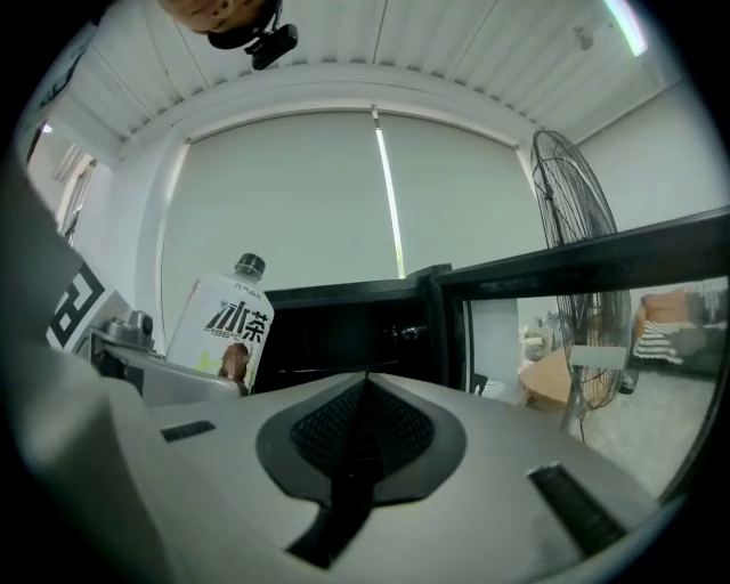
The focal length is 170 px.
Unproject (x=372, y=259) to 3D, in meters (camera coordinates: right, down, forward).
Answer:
(0.042, -0.171, 1.048)

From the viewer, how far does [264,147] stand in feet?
3.290

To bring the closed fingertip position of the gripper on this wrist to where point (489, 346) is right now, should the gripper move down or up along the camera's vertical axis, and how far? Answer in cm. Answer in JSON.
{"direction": "down", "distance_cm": 2.9}

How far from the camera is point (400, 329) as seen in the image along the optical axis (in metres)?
0.341

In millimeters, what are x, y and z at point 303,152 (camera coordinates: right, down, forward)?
(-455, -997, 1037)

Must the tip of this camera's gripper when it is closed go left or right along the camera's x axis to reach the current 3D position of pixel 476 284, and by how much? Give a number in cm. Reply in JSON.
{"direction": "right", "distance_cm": 14.2}

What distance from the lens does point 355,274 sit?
3.381 ft

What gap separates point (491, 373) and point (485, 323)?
75mm

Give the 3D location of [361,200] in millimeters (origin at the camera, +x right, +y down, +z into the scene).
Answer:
(-30, -574, 1062)

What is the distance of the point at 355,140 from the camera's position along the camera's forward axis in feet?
3.572

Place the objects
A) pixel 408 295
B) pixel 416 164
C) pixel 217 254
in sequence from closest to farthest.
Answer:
1. pixel 408 295
2. pixel 217 254
3. pixel 416 164

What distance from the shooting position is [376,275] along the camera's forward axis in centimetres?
104.6

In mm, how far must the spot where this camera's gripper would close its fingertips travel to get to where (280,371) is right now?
330

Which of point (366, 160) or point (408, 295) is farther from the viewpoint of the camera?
point (366, 160)

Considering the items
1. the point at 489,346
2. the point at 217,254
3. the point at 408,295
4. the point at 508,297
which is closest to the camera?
the point at 508,297

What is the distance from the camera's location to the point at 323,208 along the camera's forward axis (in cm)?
103.0

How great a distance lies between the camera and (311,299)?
0.273 m

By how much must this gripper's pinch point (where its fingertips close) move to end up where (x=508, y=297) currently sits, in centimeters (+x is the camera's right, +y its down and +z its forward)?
(16.6, -4.2, 5.2)

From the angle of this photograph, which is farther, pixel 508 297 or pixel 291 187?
pixel 291 187

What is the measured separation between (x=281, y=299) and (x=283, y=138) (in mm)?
1501

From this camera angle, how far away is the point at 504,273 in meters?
0.150

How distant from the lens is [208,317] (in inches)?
3.89

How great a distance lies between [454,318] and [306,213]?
3.497 feet

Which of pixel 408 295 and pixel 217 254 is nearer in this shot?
pixel 408 295

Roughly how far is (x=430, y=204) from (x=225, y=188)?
1518 mm

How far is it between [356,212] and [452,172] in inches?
35.66

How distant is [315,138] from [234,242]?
3.224 feet
